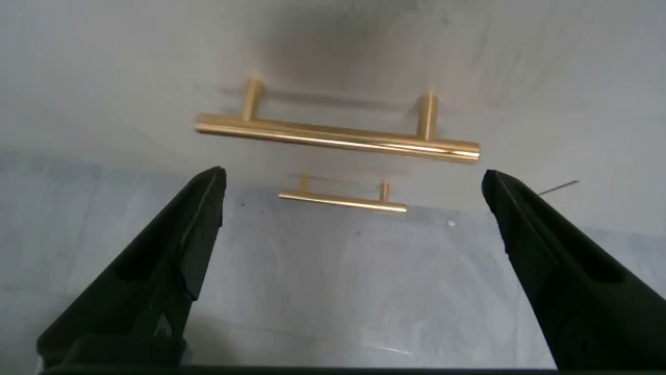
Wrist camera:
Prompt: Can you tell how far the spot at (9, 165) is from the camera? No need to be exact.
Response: 0.66 m

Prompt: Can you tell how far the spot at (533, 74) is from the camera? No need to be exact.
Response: 0.16 m

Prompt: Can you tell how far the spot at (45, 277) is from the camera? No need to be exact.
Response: 0.61 m

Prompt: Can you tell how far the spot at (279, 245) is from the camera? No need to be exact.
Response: 0.60 m

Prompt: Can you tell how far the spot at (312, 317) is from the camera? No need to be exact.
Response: 0.58 m

